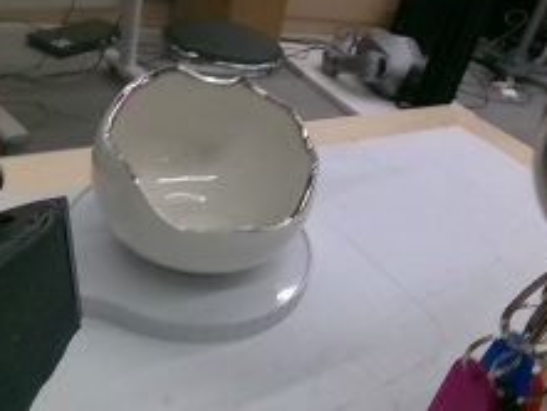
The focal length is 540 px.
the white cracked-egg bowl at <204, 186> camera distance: 38.0 centimetres
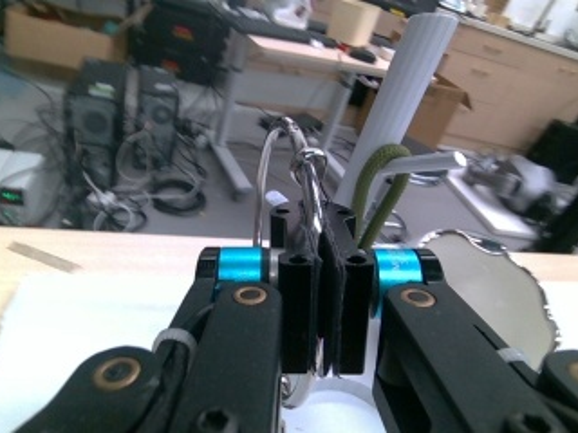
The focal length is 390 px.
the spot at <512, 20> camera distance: 289.0 centimetres
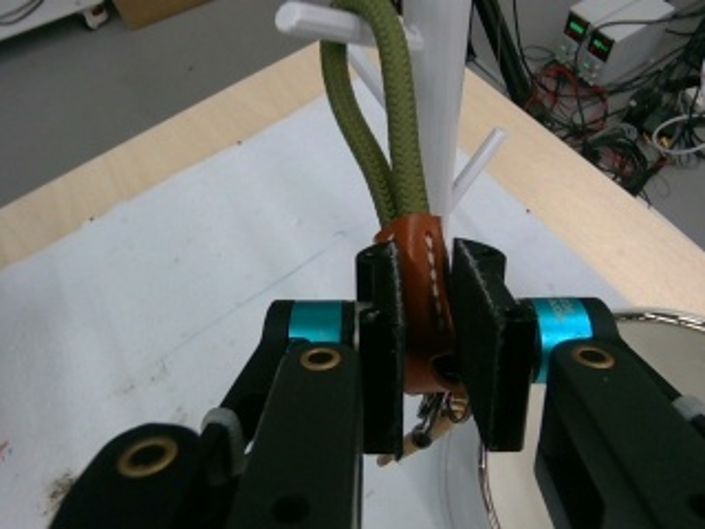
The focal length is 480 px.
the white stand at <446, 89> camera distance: 15.2 centimetres
